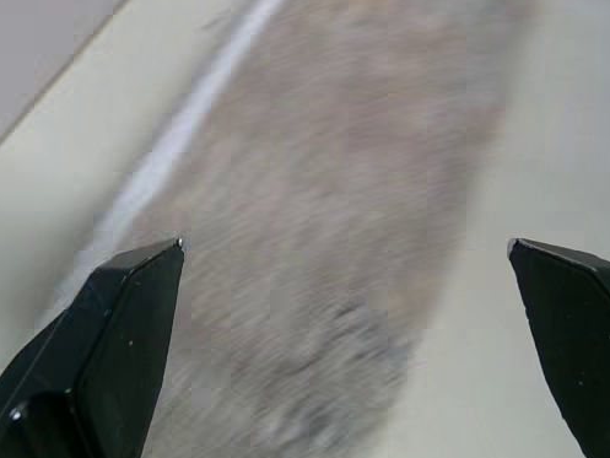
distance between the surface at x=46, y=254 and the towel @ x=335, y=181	0.11m
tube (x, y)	Not in the image
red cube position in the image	Not in frame
